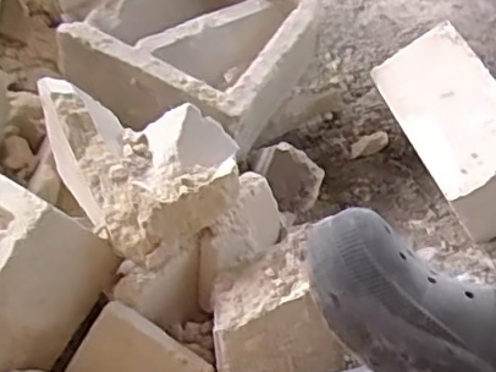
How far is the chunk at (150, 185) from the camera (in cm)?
59.0
